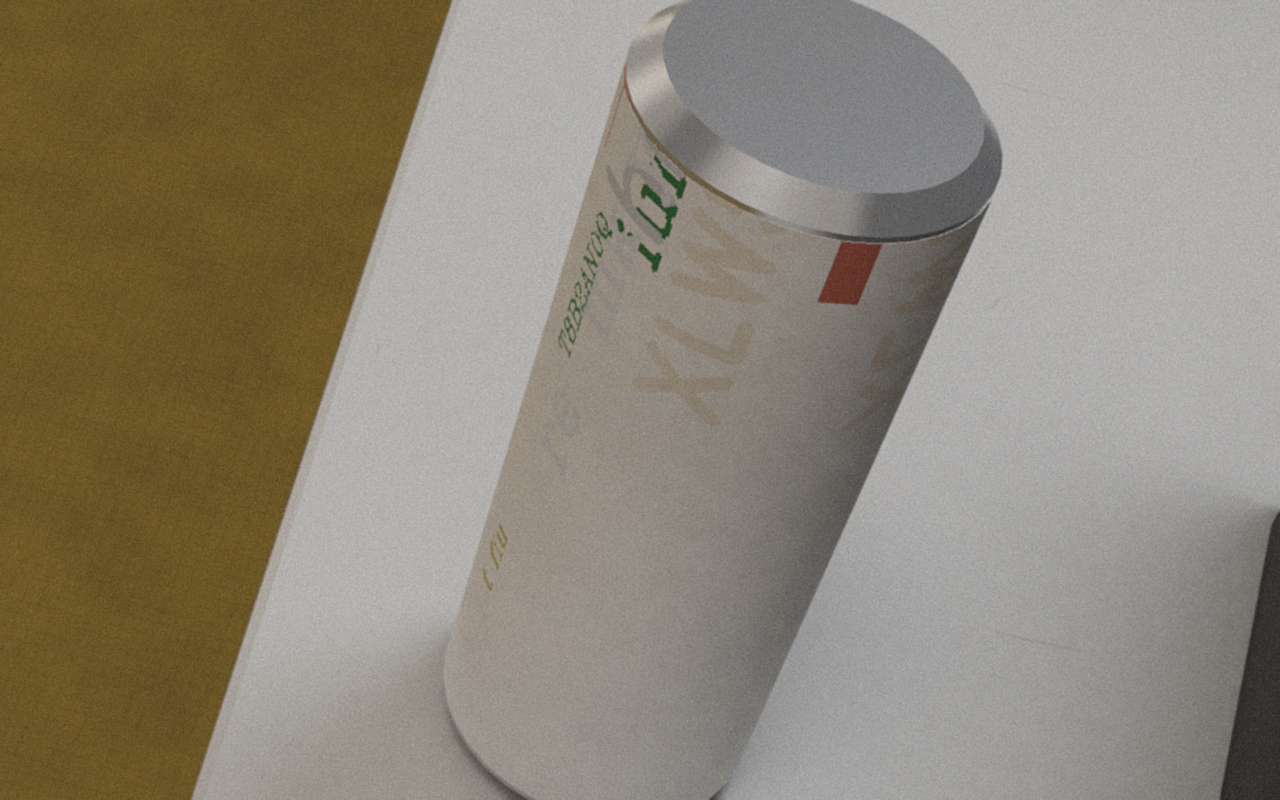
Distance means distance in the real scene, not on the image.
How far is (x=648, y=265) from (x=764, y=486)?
0.038 m

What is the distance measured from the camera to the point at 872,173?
31.3 cm

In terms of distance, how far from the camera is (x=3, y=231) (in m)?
1.704

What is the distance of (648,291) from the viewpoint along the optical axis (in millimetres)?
324

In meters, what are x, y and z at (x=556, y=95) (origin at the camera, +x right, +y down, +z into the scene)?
(-0.019, -0.068, 0.539)

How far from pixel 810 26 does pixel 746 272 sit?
4.1 cm

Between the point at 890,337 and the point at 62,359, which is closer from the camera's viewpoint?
the point at 890,337

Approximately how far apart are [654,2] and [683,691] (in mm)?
248

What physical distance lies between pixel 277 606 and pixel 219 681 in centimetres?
108.0

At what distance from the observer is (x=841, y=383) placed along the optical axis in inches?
12.93

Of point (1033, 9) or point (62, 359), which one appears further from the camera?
point (62, 359)

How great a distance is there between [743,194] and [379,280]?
0.600ft

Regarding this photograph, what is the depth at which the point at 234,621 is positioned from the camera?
1.502m

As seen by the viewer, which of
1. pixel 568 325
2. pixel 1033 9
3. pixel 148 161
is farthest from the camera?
pixel 148 161

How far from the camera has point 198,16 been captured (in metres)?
1.941

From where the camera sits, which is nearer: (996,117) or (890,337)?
(890,337)

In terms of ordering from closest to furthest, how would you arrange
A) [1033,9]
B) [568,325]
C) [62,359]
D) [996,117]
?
[568,325] → [996,117] → [1033,9] → [62,359]

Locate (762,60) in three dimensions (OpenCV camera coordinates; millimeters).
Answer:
(16, -45, 325)

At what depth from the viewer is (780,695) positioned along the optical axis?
426mm

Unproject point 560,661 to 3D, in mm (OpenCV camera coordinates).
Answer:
(-12, 40, 370)

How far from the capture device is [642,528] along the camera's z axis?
13.66 inches

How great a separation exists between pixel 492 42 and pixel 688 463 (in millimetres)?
232

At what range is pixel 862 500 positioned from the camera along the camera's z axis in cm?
46.8
